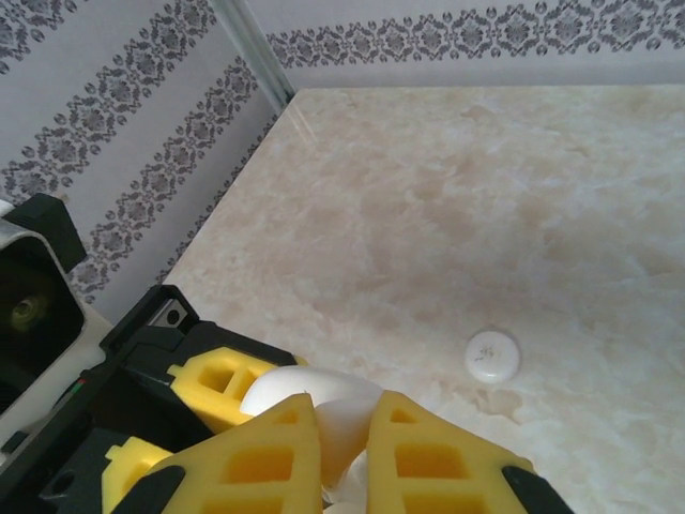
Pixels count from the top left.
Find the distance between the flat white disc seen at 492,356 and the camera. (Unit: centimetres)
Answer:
38.5 cm
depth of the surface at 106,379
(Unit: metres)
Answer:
0.132 m
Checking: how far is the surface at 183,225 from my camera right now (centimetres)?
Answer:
74.6 cm
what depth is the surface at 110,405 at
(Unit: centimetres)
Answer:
13.3 cm
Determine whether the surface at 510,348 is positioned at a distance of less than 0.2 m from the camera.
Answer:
no
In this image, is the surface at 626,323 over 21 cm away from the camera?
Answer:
yes
